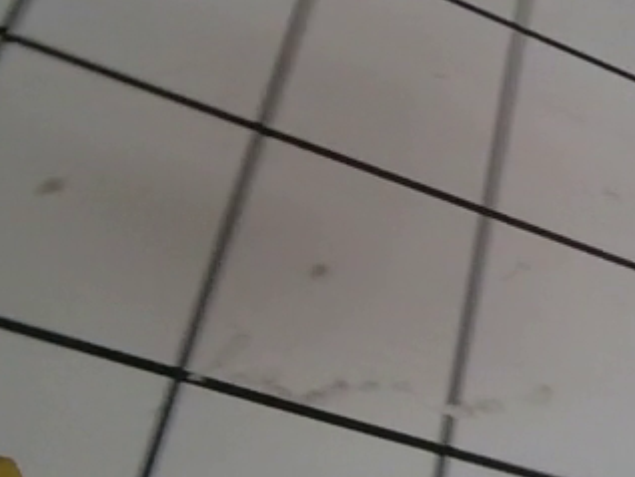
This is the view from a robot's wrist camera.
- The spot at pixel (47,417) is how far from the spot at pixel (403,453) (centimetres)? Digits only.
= 12.1
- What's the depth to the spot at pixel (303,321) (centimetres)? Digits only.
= 29.4
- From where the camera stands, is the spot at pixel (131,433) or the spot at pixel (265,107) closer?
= spot at pixel (131,433)
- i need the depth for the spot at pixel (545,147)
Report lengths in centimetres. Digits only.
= 34.9
